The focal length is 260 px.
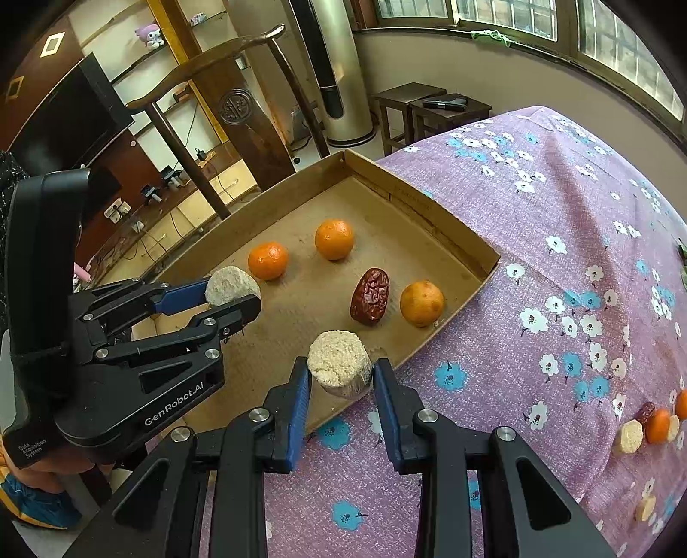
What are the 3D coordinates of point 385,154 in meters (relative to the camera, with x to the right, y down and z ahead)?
(0.292, -0.898, 1.480)

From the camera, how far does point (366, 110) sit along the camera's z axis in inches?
60.27

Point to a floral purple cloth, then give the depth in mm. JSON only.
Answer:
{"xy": [558, 214], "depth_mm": 218}

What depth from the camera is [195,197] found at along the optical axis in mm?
1339

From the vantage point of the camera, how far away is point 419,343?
0.190 metres

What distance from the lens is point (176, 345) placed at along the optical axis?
10.6 centimetres

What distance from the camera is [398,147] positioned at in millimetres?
1390

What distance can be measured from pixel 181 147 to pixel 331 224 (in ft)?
1.774

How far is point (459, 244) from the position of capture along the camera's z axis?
20.1 centimetres

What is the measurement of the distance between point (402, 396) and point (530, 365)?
0.147 meters

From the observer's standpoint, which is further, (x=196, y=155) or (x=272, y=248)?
(x=196, y=155)

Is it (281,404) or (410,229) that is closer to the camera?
(281,404)

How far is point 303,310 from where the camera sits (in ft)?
0.722

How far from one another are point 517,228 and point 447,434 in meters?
0.243

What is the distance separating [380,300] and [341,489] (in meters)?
0.144

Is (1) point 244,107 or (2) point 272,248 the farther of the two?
(1) point 244,107

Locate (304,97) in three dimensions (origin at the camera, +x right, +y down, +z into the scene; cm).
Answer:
(-10.0, -55.9, 58.3)

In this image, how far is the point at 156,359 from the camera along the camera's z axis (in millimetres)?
99
